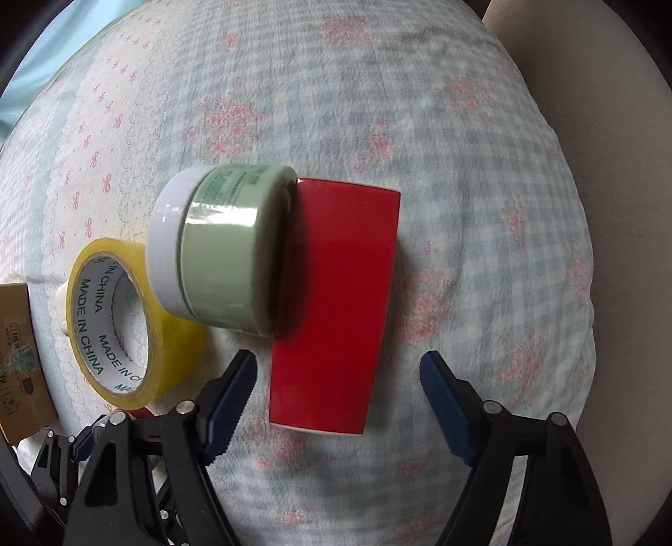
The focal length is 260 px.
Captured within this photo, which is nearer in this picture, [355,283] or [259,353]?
[355,283]

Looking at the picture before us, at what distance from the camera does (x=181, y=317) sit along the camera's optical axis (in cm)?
8.8

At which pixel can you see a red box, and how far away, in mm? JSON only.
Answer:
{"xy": [336, 303], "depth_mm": 94}

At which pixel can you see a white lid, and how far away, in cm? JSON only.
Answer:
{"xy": [166, 245], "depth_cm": 6.9}

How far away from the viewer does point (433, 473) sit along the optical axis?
5.31 inches

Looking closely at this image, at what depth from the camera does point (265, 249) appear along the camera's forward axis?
0.244 feet

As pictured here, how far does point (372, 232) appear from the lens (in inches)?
3.63

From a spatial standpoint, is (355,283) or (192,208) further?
(355,283)

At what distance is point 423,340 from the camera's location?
131 millimetres

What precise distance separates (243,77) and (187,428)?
0.200 meters

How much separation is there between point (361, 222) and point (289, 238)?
0.088 feet

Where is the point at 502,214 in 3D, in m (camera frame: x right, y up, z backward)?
(0.102, 0.045, -0.130)

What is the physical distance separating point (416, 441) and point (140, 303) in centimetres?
19.7

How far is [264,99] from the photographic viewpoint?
0.411 ft

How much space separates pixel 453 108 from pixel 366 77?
0.201 feet

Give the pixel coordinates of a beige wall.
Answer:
[609, 126]

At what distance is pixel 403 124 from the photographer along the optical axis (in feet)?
0.415

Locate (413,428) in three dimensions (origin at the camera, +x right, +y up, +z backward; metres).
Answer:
(0.046, -0.084, -0.133)

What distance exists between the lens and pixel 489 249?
5.11 inches

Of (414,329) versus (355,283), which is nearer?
(355,283)
